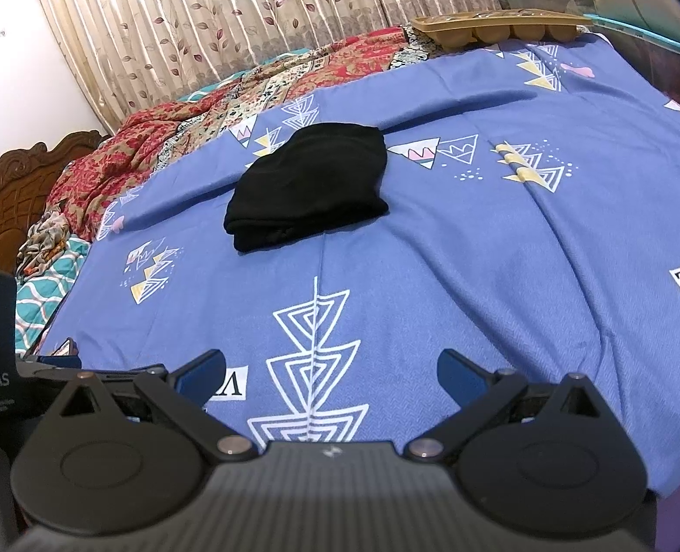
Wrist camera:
### Estimate how far the tan tray @ (498, 27) lies from the spot at (78, 328) in the physical scene. No need to be exact. Reply in plain English.
Roughly 104 cm.

### Estimate the distance that separates the spot at (347, 306) and the spot at (304, 119). No need to be exact. Reply in plain English.
Somewhere around 45 cm.

### How far is the spot at (284, 352) from where the picture was taken? No need to be exact. Reply in plain English.
About 27 cm.

### Give me the depth of the tan tray @ (498, 27). No need to be exact. Reply in plain English.
About 46 cm.

### Is the spot at (78, 328) or is the spot at (413, 262) the farther one from the camera? Reply in plain English.
That would be the spot at (78, 328).

### From the camera, how far is the spot at (304, 119)? No need to be exact. Reply in plain English.
Its depth is about 58 cm.

### How far away from the viewer does the spot at (347, 306) sit? No need to be exact. Reply in plain English.
Close to 28 cm.

